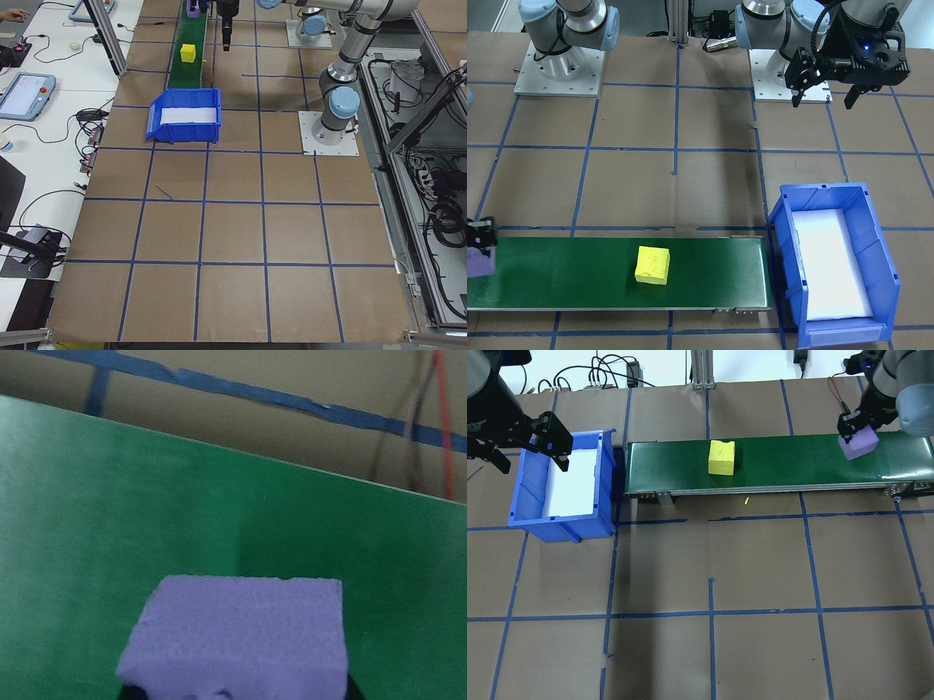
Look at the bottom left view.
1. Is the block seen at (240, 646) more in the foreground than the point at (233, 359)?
Yes
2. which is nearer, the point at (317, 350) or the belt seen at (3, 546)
belt seen at (3, 546)
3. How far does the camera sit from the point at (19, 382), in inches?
11.2
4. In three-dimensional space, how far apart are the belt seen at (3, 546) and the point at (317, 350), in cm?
20.5
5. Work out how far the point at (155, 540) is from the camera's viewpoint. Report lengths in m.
0.226
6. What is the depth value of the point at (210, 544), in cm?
22.9
